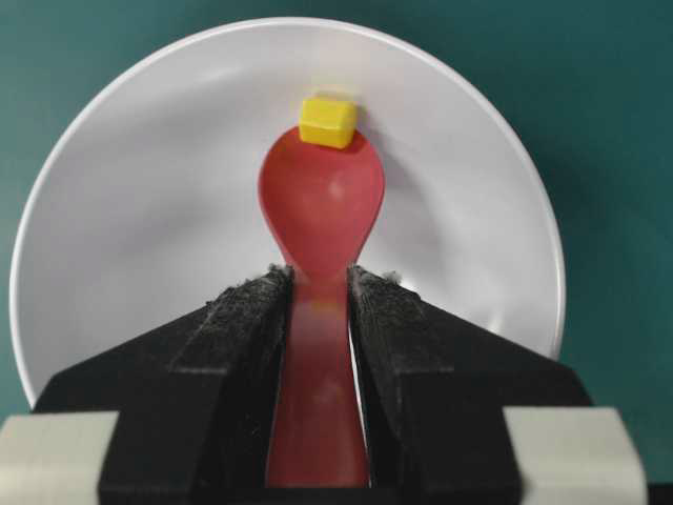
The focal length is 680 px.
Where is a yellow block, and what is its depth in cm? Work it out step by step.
Position in the image: (327, 121)
Edge pixels: (300, 115), (356, 126)
Apparent size = √((356 - 300)² + (126 - 115)²) = 57 px
True size ≈ 1.7 cm
Distance from the camera = focal length × true size / apparent size = 680 × 1.7 / 57 = 20.3 cm
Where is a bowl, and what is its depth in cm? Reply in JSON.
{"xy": [136, 209], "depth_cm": 22.3}
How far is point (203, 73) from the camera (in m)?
0.212
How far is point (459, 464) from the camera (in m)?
0.077
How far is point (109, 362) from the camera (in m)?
0.092
